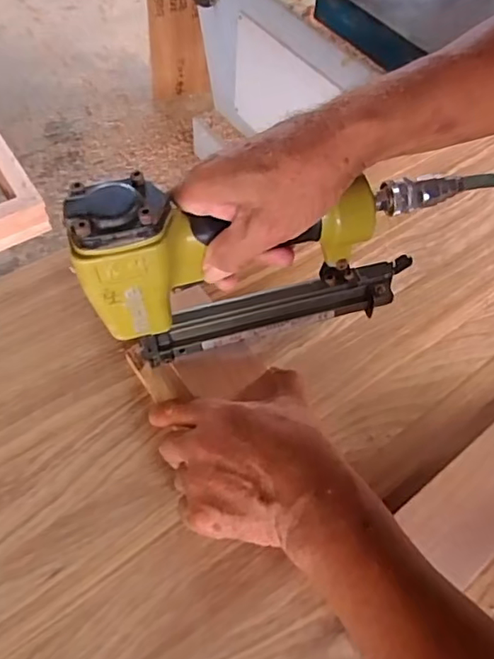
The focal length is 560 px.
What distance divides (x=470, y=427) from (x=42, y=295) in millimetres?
386

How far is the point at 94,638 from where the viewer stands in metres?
0.387

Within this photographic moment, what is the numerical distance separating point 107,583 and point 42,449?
0.353ft

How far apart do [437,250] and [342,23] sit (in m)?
0.555

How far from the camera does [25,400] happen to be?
1.513 feet

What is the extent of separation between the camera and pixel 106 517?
1.386 feet

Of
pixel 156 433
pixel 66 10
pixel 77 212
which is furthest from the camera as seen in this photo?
pixel 66 10

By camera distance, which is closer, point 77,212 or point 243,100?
point 77,212

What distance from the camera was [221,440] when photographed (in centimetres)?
37.4

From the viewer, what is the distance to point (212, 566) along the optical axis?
410 mm

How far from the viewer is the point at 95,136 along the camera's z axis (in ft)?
6.095

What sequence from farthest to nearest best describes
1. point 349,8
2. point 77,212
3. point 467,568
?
point 349,8 → point 467,568 → point 77,212

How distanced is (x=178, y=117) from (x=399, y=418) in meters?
1.724

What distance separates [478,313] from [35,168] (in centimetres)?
162.9

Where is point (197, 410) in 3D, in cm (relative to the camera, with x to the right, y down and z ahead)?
(-3.4, 5.4, 40.4)

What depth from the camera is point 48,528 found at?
418 mm

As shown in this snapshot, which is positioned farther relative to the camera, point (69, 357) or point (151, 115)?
point (151, 115)

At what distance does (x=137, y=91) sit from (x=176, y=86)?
17.0 centimetres

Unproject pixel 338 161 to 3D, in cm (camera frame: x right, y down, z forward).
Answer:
(5.3, -9.8, 30.9)

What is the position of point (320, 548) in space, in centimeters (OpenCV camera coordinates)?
(4.2, 12.0, 33.1)

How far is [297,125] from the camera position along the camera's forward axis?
1.019 feet

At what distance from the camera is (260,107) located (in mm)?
1589

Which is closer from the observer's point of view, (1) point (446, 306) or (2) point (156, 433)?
(2) point (156, 433)
